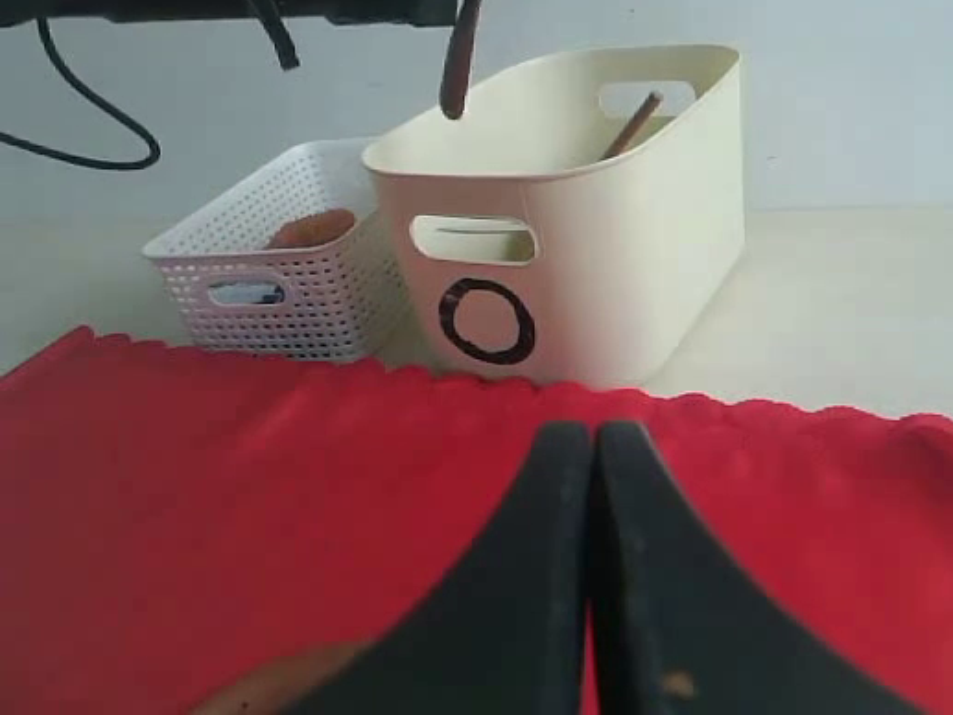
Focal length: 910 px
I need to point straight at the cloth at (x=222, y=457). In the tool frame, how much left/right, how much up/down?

7.2 inches to the left, then 7.8 inches down.

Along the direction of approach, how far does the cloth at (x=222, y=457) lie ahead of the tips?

11.9 inches.

